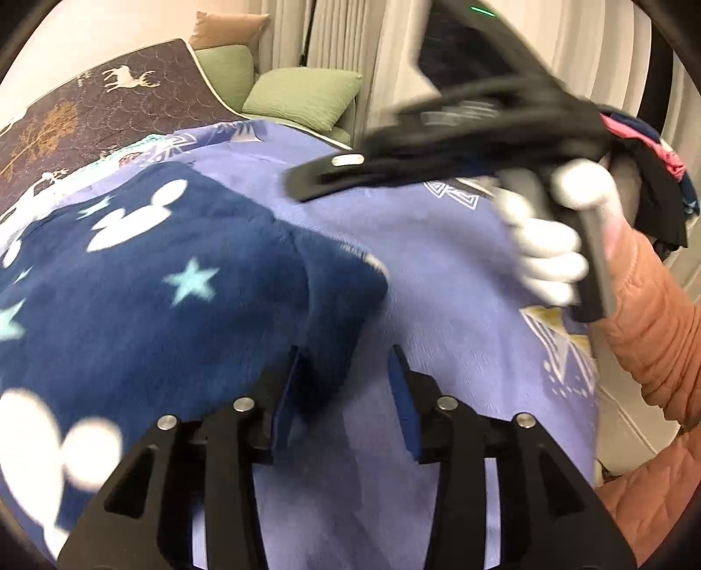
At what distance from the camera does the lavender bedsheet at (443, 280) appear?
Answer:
19.7cm.
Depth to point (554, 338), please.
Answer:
16.3cm.
